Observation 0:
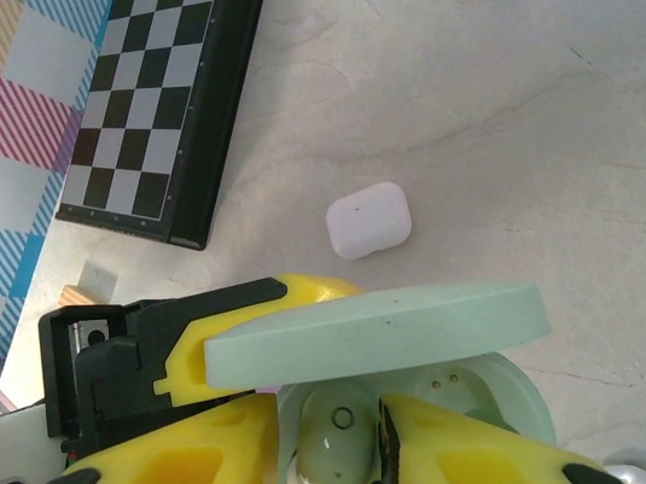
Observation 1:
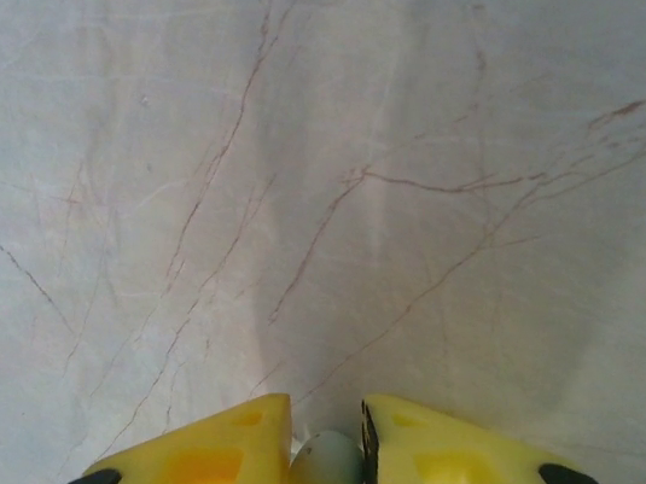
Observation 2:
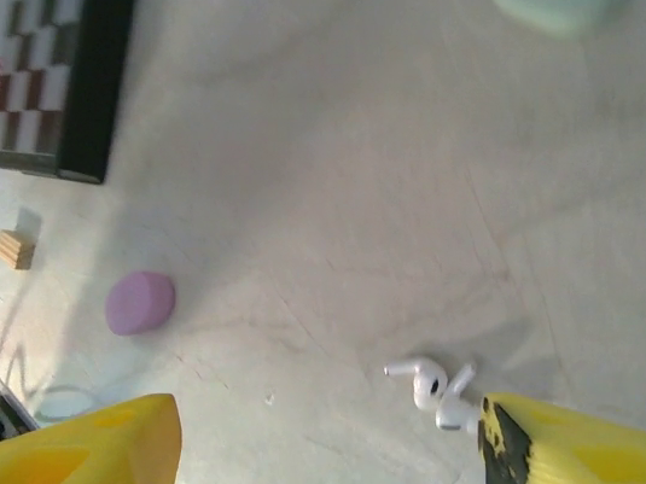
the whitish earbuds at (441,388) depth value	22.3 centimeters
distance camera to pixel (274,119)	31.1 centimeters
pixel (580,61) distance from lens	20.6 centimeters
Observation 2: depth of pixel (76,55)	40.1 centimeters
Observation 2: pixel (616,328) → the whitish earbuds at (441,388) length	7.8 centimeters
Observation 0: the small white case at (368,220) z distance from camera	32.0 centimeters
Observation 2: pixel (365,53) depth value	27.4 centimeters
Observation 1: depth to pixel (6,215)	13.4 centimeters
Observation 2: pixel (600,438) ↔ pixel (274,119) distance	27.4 centimeters
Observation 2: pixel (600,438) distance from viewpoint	7.0 centimeters
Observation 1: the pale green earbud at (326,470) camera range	9.1 centimeters
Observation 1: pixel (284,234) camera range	9.0 centimeters
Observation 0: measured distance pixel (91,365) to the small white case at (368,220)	22.4 centimeters
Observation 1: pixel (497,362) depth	7.8 centimeters
